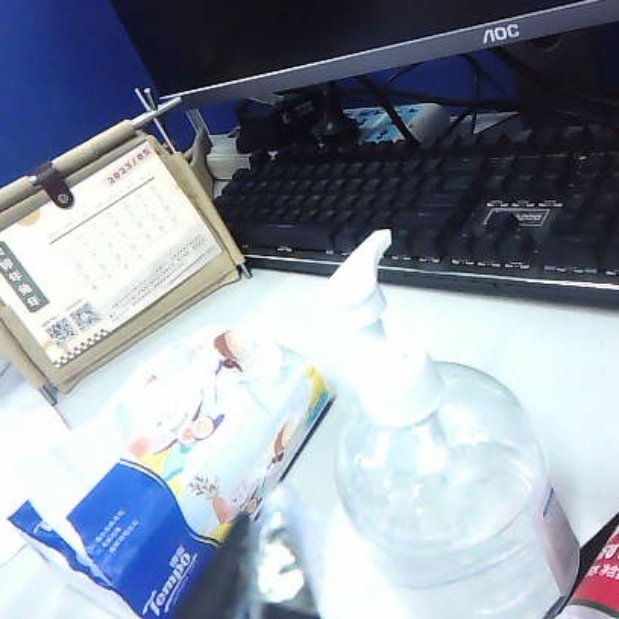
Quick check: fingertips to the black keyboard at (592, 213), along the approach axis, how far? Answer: The black keyboard at (592, 213) is 30.1 cm ahead.
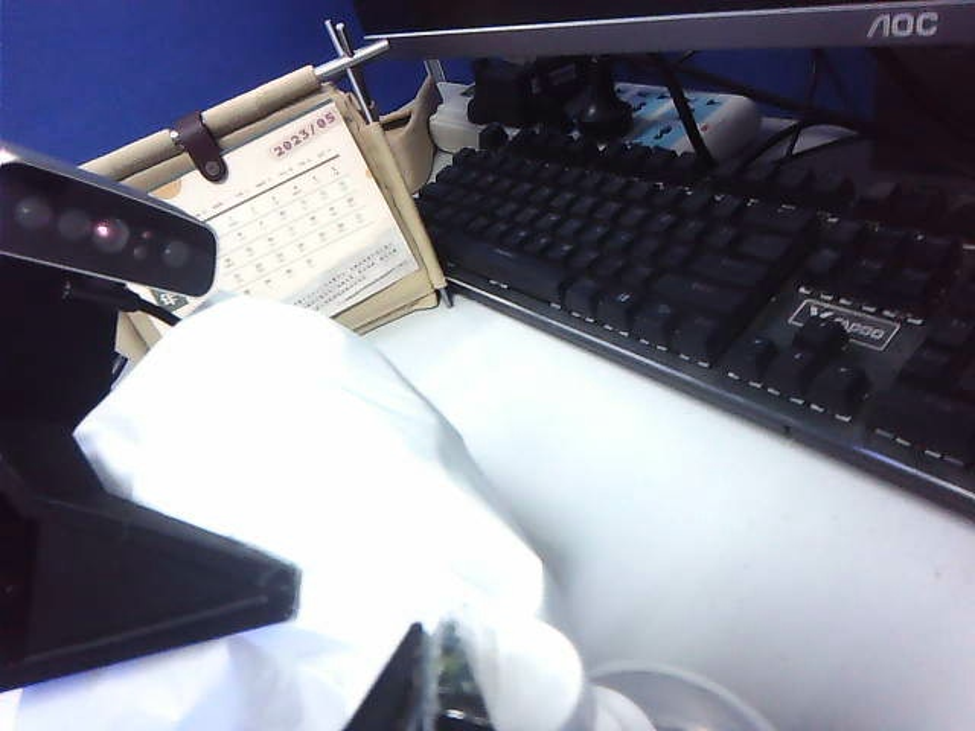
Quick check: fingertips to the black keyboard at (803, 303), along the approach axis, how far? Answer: The black keyboard at (803, 303) is 22.1 cm ahead.
